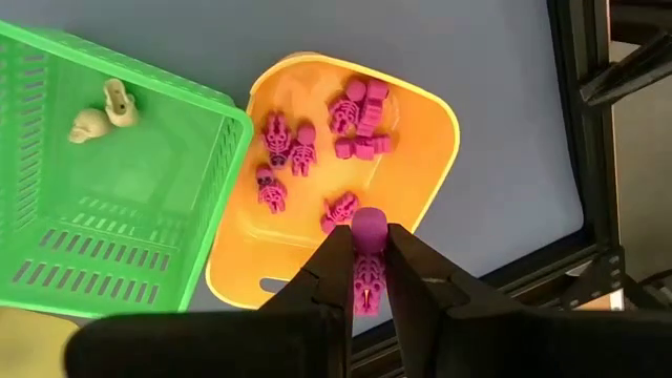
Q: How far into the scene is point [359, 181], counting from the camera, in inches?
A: 9.3in
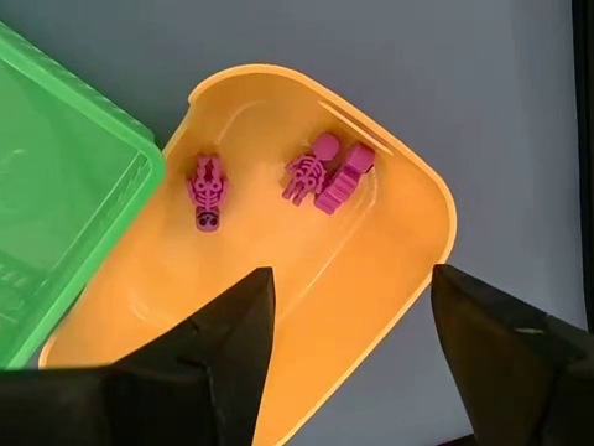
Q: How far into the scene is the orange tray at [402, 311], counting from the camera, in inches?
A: 6.0in
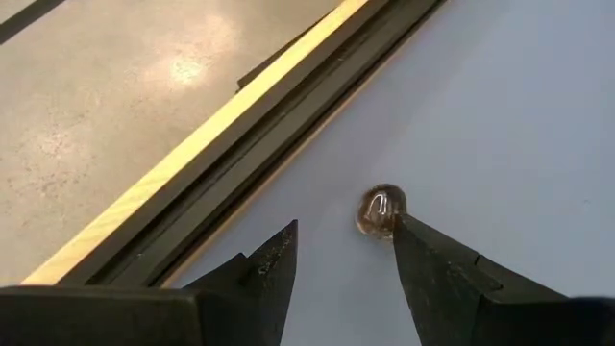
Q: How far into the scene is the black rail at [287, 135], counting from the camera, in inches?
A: 4.6in
